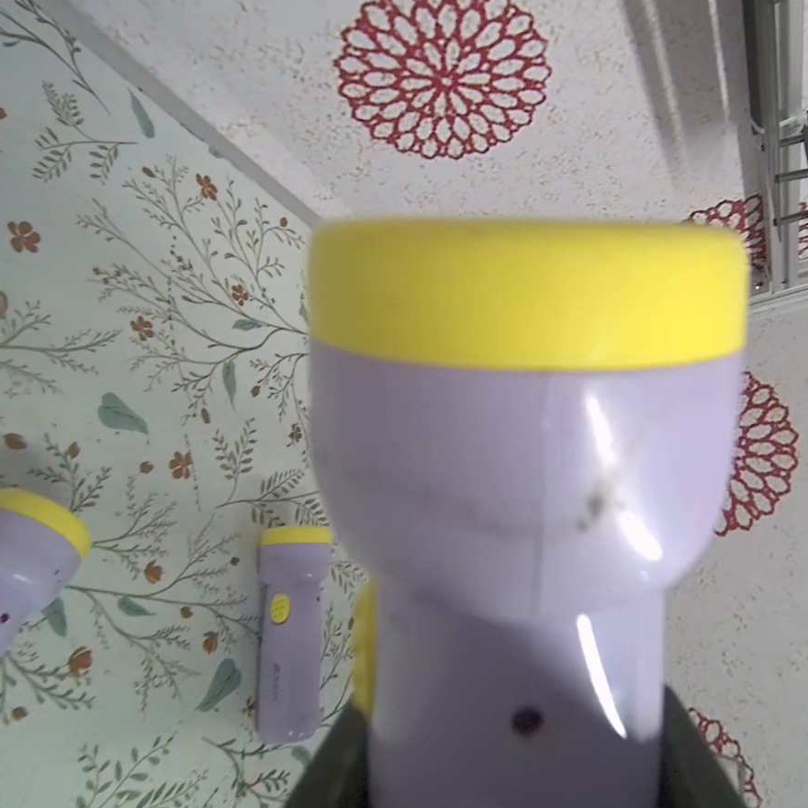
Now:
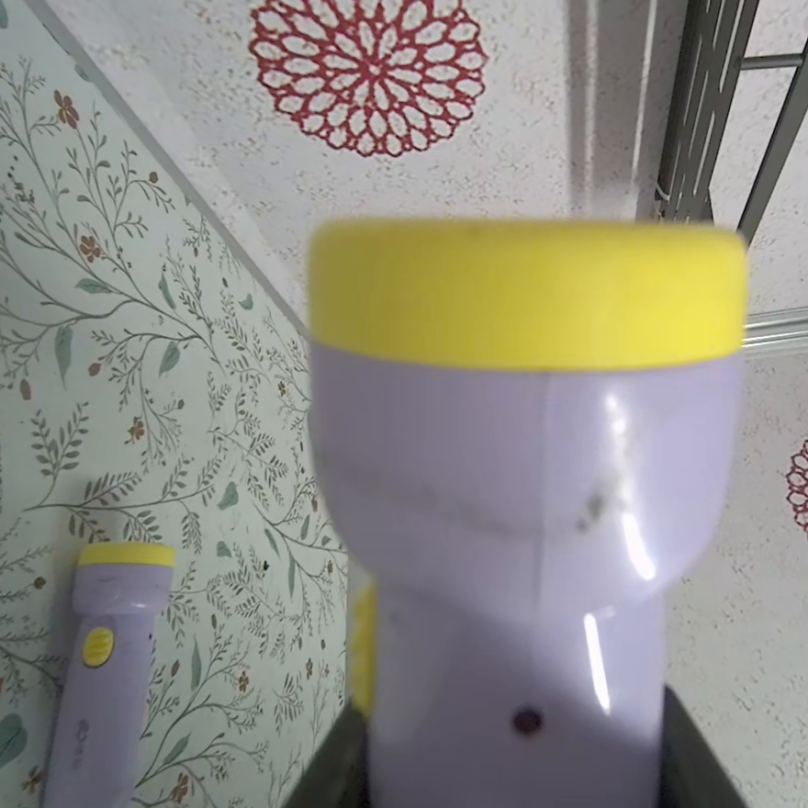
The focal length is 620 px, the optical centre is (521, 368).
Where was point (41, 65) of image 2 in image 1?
[183, 157]
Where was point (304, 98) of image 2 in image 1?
[393, 122]
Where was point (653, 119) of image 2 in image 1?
[732, 54]
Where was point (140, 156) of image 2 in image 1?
[271, 207]
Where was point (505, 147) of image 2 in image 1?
[584, 119]
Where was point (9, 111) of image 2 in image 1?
[165, 202]
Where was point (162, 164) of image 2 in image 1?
[290, 208]
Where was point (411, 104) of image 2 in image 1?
[486, 102]
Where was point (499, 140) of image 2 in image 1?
[577, 113]
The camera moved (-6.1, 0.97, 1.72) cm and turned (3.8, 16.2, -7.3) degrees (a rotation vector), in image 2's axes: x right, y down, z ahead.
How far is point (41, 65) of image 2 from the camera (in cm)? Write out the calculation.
In image 1: (183, 157)
Lens distortion: small, but non-square pixels can throw off triangulation
Depth ≈ 33.9 cm
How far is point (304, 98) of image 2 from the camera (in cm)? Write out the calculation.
In image 1: (393, 122)
Lens distortion: small, but non-square pixels can throw off triangulation
Depth ≈ 46.4 cm
